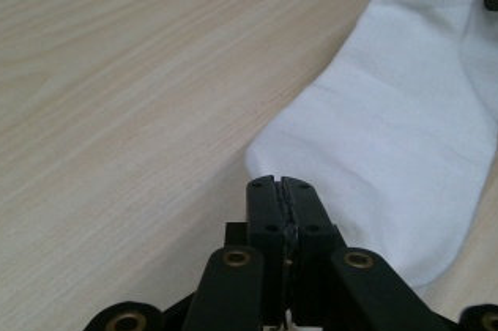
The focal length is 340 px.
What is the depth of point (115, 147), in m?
0.160
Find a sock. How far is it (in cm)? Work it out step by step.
Position in the image: (385, 134)
Edge pixels: (333, 62), (488, 171)
Apparent size = √((488 - 333)² + (171 - 62)²) = 189 px
True size ≈ 7.9 cm
Depth = focal length × true size / apparent size = 340 × 7.9 / 189 = 14.2 cm
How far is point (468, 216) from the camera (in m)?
0.117
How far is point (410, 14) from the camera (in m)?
0.163
